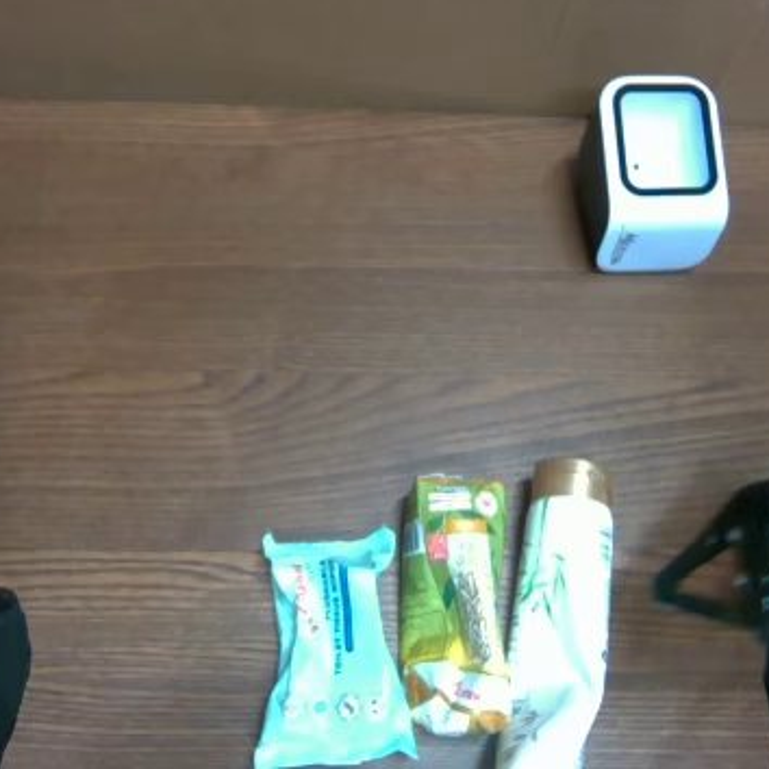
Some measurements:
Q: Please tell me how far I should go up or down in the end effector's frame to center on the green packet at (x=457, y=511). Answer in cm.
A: 16.9 centimeters down
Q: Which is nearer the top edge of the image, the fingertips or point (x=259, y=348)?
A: point (x=259, y=348)
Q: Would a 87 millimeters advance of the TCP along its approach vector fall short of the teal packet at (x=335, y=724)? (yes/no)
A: yes
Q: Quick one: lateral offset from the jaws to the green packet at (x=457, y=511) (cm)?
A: 4.0 centimeters right
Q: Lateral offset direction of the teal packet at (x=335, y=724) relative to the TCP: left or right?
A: left
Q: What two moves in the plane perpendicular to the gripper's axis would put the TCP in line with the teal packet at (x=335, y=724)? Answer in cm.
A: 2.6 centimeters left, 25.0 centimeters down
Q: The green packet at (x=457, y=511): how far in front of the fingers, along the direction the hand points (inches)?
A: about 10.0 inches
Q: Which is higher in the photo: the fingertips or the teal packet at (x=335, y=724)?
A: the fingertips
